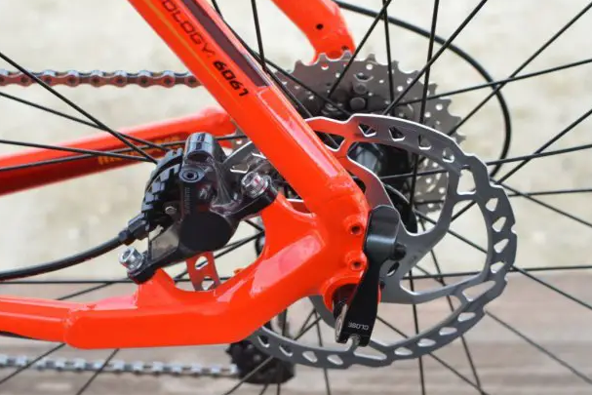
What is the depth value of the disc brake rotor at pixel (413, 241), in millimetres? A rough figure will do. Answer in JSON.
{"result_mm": 641}
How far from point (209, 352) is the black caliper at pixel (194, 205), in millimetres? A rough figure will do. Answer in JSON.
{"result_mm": 316}
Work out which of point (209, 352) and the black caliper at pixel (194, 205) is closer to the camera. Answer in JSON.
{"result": "black caliper at pixel (194, 205)"}
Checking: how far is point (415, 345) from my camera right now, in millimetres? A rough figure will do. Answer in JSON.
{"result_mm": 678}
